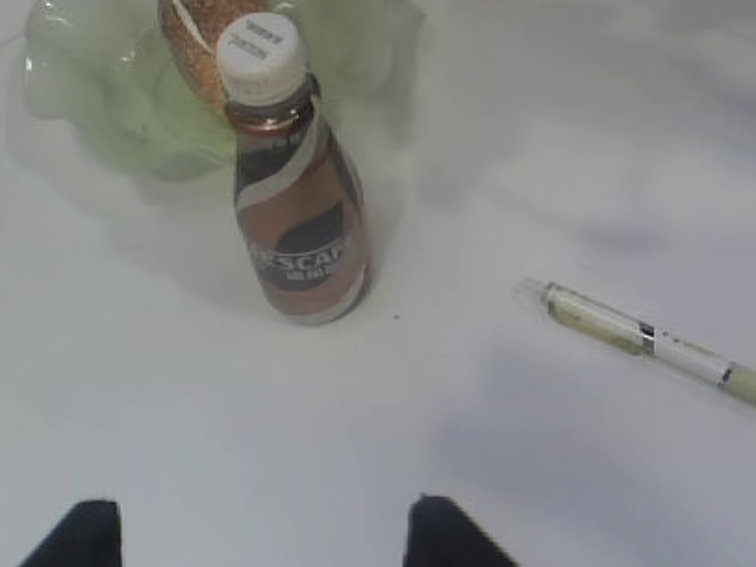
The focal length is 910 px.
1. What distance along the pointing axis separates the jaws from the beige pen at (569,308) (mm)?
That'd be 297 mm.
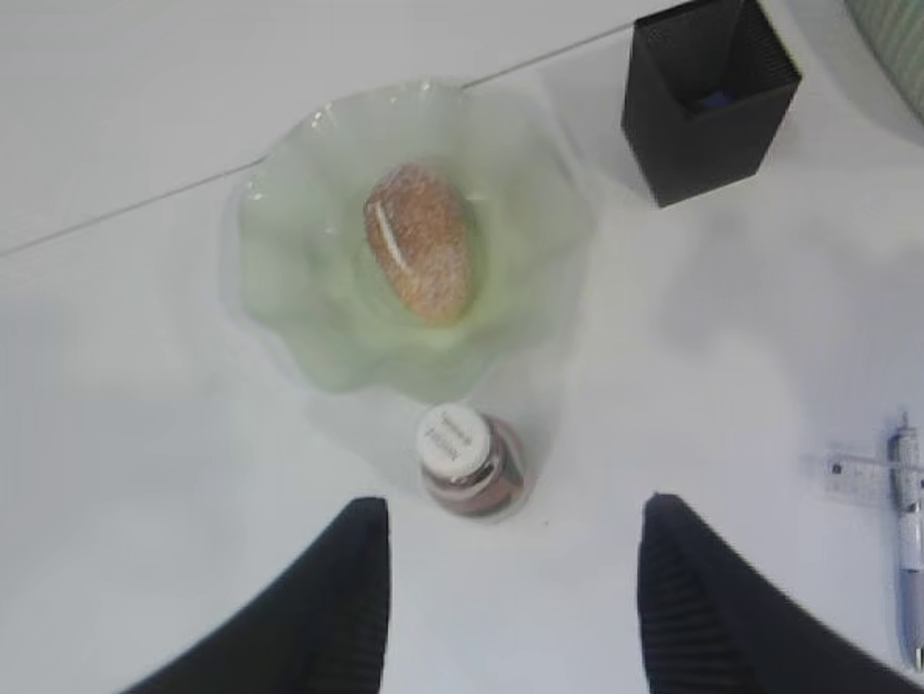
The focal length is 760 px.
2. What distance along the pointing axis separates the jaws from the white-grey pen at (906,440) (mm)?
That'd be 308 mm.
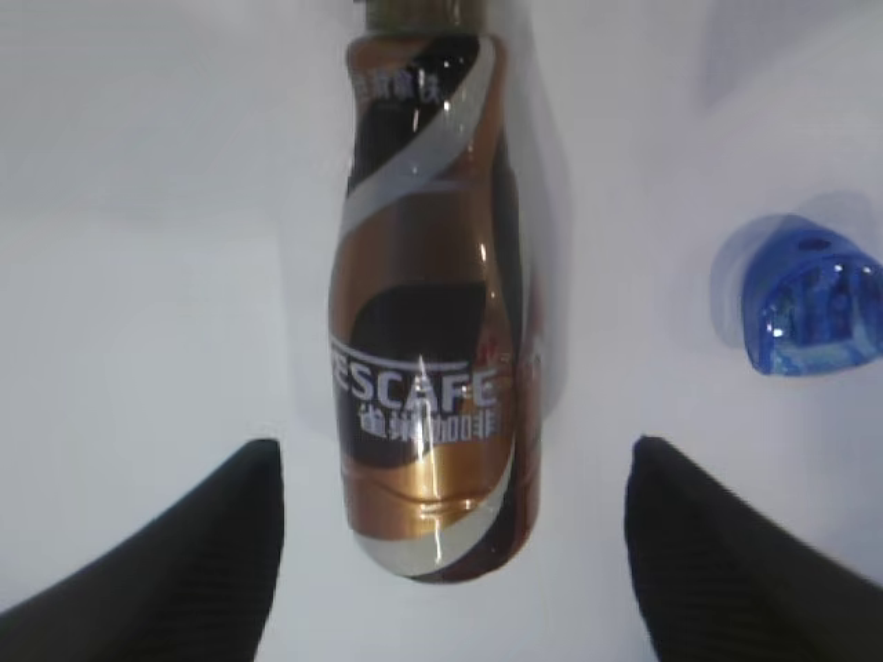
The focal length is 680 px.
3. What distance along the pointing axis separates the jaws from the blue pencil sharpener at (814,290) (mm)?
That'd be 72 mm.
